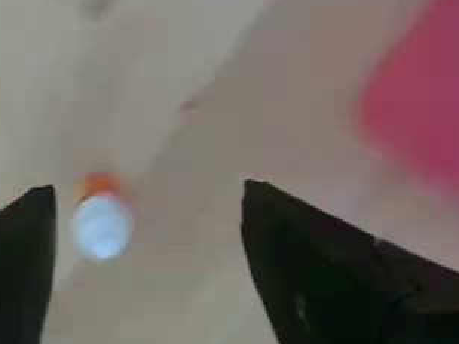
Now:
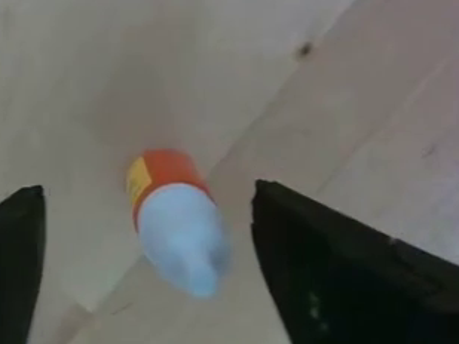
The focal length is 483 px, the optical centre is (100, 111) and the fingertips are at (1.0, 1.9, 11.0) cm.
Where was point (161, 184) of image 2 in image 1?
[89, 196]
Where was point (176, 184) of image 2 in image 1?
[97, 196]
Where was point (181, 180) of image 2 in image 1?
[102, 192]
